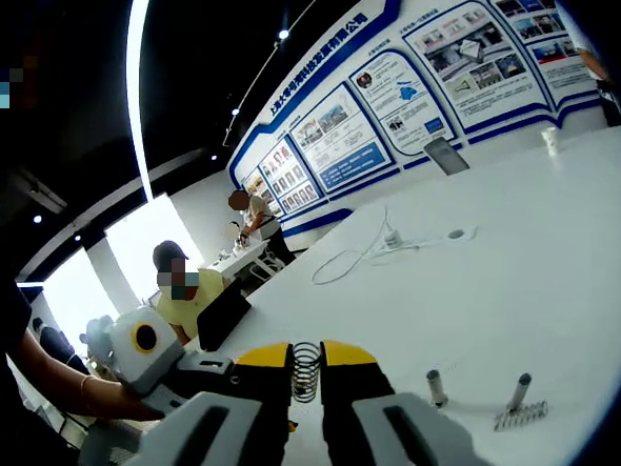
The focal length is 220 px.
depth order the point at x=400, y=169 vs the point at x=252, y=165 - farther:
the point at x=252, y=165
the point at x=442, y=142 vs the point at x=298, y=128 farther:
the point at x=298, y=128
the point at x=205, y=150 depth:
395 cm
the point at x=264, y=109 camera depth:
303 cm
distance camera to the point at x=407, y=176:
217 cm
